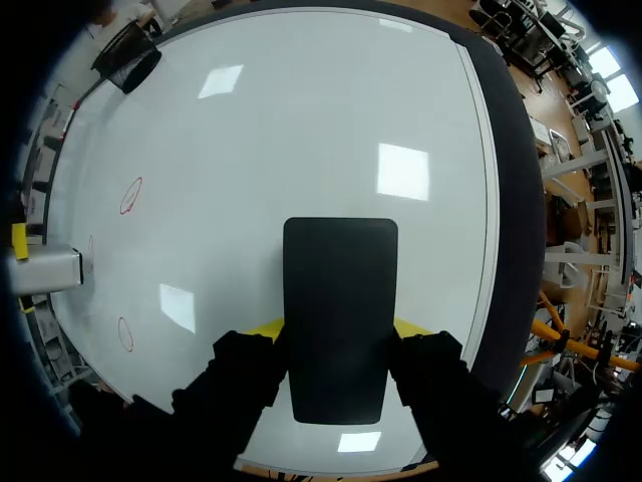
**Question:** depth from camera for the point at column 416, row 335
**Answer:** The depth is 7.6 centimeters.

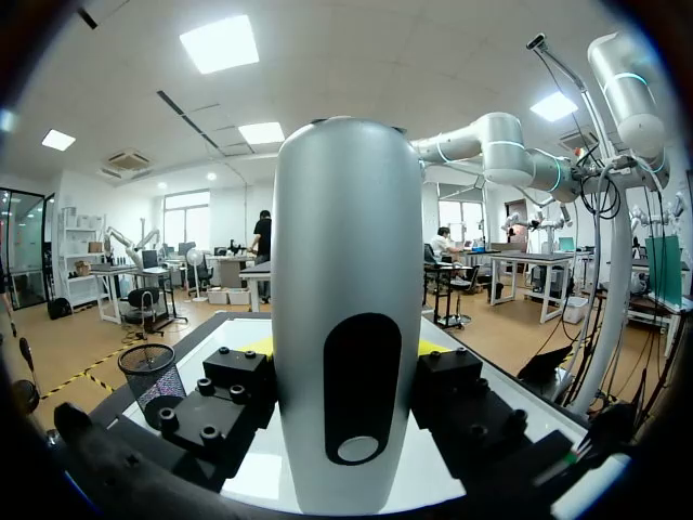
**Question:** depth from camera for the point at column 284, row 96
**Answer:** The depth is 206.4 centimeters.

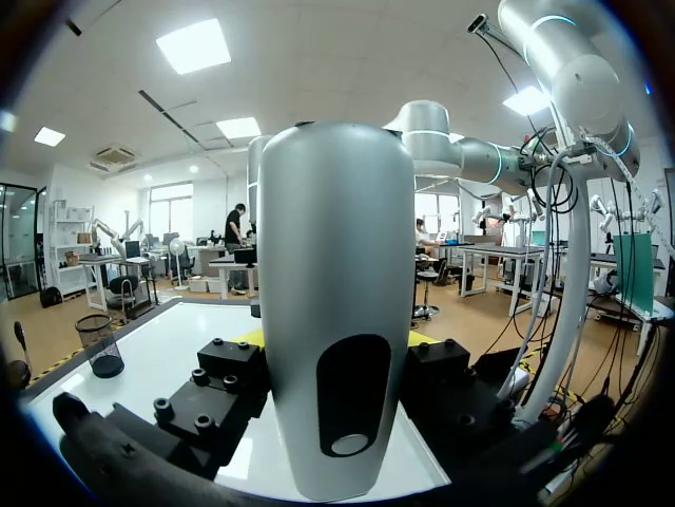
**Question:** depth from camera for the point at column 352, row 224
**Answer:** The depth is 6.5 centimeters.

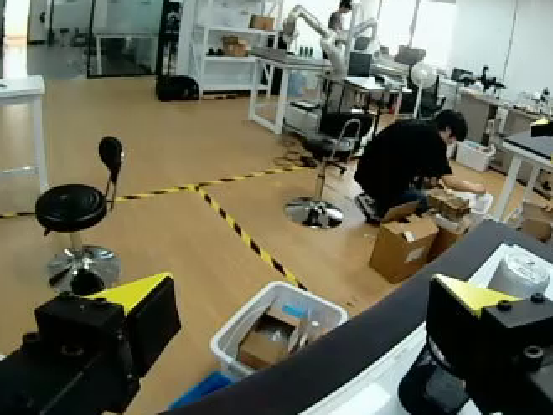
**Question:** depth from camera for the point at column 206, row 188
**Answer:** The depth is 240.0 centimeters.

